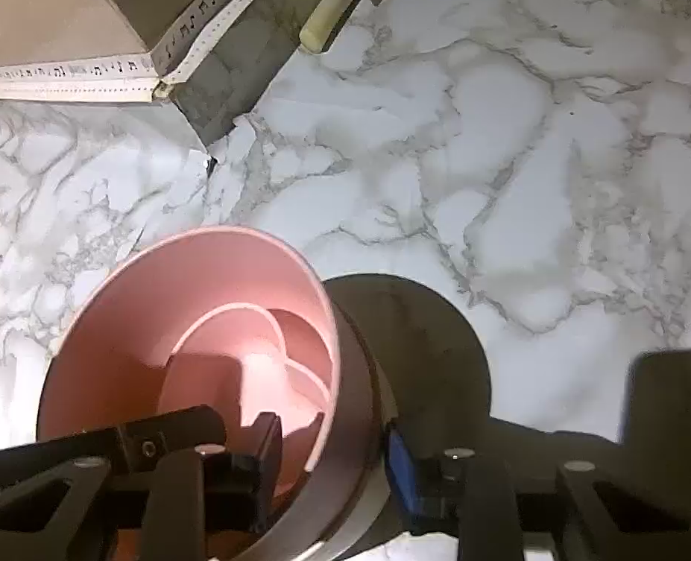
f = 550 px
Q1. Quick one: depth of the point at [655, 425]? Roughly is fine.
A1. 0.18 m.

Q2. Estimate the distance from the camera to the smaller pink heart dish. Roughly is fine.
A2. 0.18 m.

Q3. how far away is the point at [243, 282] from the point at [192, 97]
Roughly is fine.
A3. 0.17 m.

